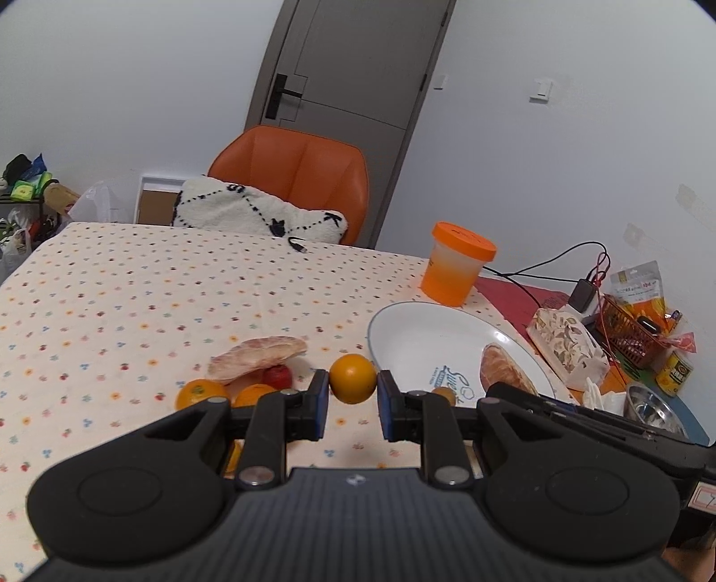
the point at (539, 302) z-depth (centimeters): 66.0
est. distance the point at (360, 412) to the point at (539, 302) (centimeters): 57.8
the point at (233, 293) camera range (centimeters): 35.0
distance the point at (139, 460) to the point at (233, 293) (centimeters): 31.1
the point at (360, 412) or the point at (458, 152) in front: point at (360, 412)
which farther the point at (139, 460) vs the point at (421, 237): point at (421, 237)
the point at (110, 460) camera distance (centimeters): 5.2
point-to-point distance the point at (421, 237)–the point at (458, 152) (centimeters): 44.7
